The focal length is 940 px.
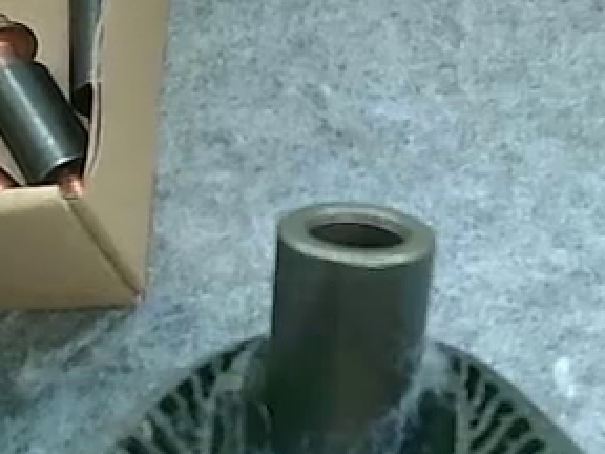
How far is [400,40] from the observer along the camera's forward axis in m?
0.249

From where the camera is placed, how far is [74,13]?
24.7 centimetres

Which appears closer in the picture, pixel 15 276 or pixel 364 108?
pixel 15 276

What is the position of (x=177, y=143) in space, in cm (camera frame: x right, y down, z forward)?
(-3.1, -2.1, 24.3)

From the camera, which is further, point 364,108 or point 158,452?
point 364,108

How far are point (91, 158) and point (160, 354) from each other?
52 millimetres

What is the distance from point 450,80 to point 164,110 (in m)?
0.074

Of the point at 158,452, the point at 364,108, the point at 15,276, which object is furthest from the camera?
the point at 364,108

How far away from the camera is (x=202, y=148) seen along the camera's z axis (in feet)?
0.793

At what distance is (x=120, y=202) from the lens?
20.5cm

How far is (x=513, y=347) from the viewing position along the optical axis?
0.209 meters

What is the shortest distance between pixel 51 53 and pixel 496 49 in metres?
0.118

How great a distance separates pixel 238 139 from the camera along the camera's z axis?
24.1cm

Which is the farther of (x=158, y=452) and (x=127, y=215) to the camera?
(x=127, y=215)

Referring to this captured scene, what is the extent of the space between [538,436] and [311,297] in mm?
29

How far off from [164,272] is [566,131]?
0.340 feet

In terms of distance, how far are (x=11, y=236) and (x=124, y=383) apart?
0.045 m

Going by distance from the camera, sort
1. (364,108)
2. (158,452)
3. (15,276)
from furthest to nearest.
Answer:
(364,108)
(15,276)
(158,452)

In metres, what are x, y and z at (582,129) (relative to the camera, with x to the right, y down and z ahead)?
(0.070, -0.024, 0.230)

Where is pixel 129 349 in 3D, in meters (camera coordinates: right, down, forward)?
(-0.039, 0.028, 0.220)

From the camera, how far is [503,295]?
21.4cm

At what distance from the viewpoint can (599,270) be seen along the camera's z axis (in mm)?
214

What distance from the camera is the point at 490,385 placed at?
114 millimetres
